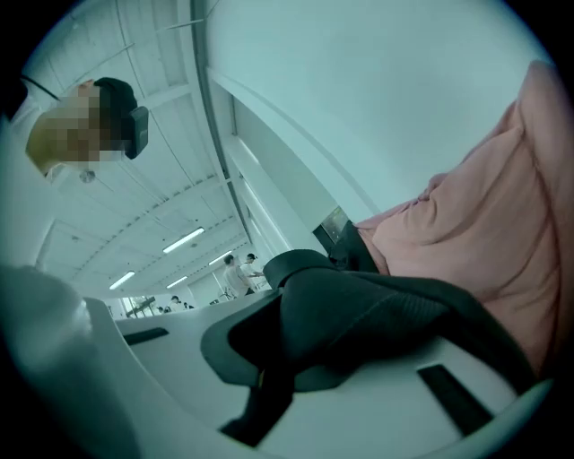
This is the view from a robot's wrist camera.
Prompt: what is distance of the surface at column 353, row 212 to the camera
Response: 0.44 meters.

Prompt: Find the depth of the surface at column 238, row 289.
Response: 2.70 meters.

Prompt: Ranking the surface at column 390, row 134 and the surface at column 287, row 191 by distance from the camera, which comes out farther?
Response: The surface at column 287, row 191.

